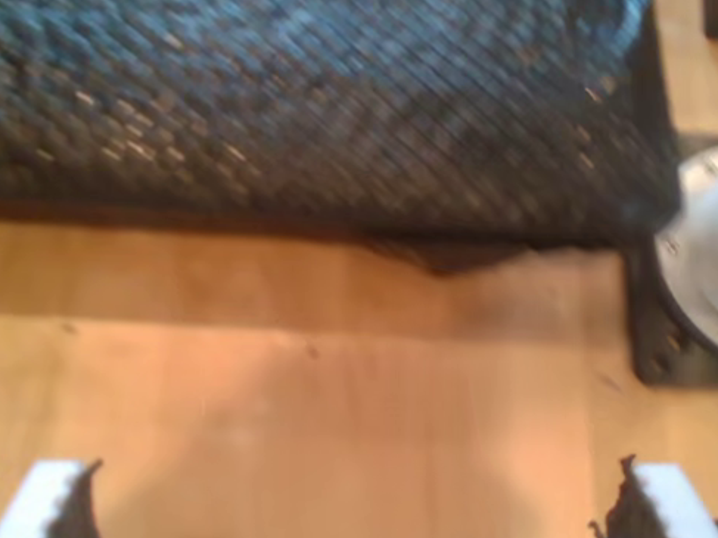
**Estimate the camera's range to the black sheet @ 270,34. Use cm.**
37.6

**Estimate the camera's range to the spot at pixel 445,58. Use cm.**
38.7

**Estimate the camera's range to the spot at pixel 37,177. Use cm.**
35.5

